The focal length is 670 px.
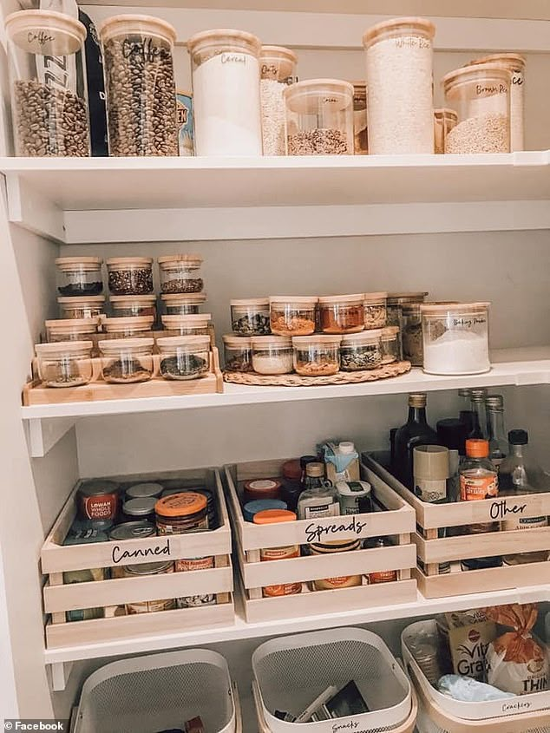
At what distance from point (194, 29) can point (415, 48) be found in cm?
52

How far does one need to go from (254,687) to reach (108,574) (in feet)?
1.26

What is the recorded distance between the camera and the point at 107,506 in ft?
4.23

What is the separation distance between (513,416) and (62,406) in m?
1.04

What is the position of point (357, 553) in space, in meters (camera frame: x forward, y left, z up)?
(1.17, -0.14, -0.33)

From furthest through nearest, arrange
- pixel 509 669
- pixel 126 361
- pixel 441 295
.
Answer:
pixel 441 295
pixel 509 669
pixel 126 361

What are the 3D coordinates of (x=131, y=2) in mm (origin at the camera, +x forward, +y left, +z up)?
(1359, 292, 741)

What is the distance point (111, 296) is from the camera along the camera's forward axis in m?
1.24

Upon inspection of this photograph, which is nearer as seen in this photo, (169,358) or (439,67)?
(169,358)

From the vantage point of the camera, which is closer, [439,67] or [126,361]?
[126,361]

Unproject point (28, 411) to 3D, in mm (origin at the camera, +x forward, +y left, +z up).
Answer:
(1037, 383, -70)

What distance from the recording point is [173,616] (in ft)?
3.70

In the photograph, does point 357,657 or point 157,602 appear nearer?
point 157,602

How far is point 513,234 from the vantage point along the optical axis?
1.54 meters

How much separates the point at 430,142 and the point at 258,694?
104 centimetres

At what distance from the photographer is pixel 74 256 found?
1.37m

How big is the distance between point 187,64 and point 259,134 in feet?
1.39

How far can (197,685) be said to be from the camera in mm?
1418

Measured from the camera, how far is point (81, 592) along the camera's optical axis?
3.59 feet

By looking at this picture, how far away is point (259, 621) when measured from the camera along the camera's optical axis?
45.3 inches

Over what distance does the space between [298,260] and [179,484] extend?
0.56 metres

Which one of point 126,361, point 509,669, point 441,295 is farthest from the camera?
point 441,295

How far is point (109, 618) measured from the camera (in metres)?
1.11
